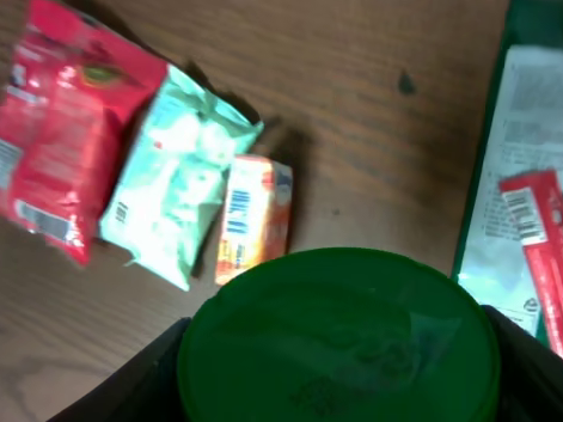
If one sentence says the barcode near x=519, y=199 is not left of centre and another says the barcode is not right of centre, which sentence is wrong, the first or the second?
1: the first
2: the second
2
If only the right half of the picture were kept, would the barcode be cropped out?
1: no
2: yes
1
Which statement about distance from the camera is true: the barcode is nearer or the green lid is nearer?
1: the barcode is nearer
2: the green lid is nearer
2
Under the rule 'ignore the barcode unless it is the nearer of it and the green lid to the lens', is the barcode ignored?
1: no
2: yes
2
